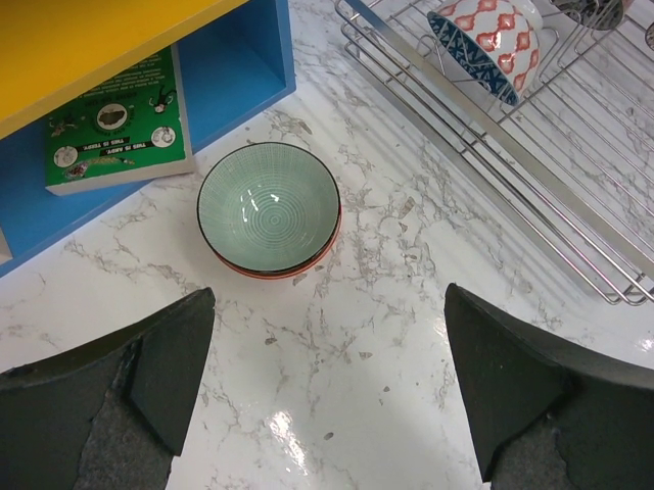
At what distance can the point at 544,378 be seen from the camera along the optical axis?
0.079 m

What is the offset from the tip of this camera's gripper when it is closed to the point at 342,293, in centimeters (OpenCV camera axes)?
(1.1, 2.5, 22.4)

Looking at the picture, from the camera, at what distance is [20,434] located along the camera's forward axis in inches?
2.31

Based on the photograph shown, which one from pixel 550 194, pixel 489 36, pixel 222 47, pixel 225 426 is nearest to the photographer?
pixel 489 36

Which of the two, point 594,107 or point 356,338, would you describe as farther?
point 594,107

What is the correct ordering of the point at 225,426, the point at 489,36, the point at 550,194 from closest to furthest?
1. the point at 489,36
2. the point at 225,426
3. the point at 550,194

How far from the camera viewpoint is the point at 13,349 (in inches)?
13.78

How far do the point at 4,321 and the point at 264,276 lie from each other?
25.2 cm

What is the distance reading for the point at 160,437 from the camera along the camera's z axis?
0.103 metres

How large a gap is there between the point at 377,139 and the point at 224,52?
0.194m

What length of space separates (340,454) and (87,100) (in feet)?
1.332

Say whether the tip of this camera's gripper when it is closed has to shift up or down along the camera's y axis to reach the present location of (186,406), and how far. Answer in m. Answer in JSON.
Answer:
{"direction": "down", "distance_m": 0.031}

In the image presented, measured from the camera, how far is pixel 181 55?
43.3 cm

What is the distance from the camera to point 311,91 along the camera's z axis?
438mm

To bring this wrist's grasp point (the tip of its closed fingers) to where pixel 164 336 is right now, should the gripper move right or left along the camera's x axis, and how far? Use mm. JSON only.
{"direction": "left", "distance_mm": 43}

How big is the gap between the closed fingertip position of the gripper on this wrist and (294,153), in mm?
214

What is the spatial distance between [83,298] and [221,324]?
130 millimetres

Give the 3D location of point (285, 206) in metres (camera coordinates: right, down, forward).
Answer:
(-0.043, -0.036, 0.365)

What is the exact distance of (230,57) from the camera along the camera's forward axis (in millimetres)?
433

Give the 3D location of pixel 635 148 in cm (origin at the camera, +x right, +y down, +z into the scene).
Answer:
(32.6, -10.5, 42.7)

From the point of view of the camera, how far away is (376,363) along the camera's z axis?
35.5 centimetres

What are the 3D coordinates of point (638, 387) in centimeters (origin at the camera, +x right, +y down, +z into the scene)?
(4.2, 2.0, 5.5)

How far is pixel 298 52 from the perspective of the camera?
45.4cm

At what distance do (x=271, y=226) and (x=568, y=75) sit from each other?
37.7 centimetres

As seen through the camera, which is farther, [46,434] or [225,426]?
[225,426]

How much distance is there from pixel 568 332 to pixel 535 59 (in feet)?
0.799

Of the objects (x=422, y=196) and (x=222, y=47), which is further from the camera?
(x=222, y=47)
